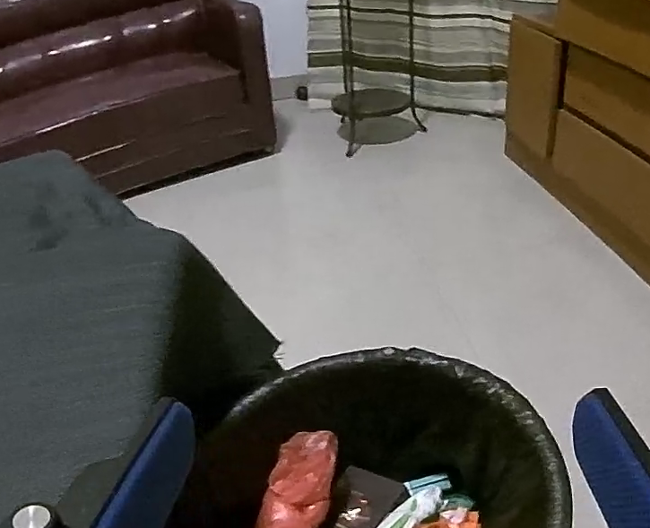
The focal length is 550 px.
- I need the actual distance from the red crumpled bag at (299, 491) to the point at (224, 184), not the on-screen one.
- 1486 mm
- is the point at (393, 458) behind the dark box depth-wise
Yes or no?
- yes
- What's the distance from my viewpoint to the point at (541, 424)?
- 302 mm
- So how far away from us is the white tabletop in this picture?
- no white tabletop in view
